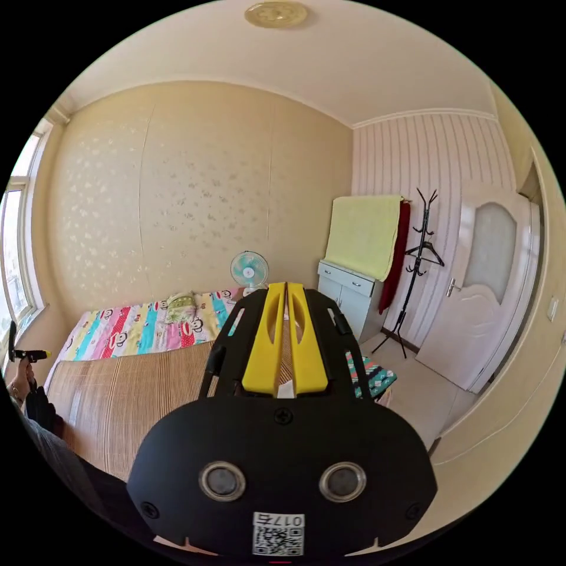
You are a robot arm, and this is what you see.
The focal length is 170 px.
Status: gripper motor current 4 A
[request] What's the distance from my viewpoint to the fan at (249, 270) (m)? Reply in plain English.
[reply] In camera coordinates, the fan at (249, 270) has a depth of 1.68 m.
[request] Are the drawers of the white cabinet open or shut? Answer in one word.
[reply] Shut
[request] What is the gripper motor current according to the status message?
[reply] The gripper motor current is 4 A.
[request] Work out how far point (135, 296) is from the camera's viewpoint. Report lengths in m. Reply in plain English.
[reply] From where the picture was taken, point (135, 296) is about 1.50 m away.
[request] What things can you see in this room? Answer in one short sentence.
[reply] I can see a bed, a fan, a cabinet, a coat stand, a door, a window and a ceiling light.
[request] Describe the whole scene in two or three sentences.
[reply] This is a bedroom seen through a wide fisheye lens, with a gripper with yellow fingers in the foreground. A bed with a woven mat and a colorful striped cover lies to the left, near a window. On the right are a white cabinet with a yellow cloth over it, a black coat stand and a white door.
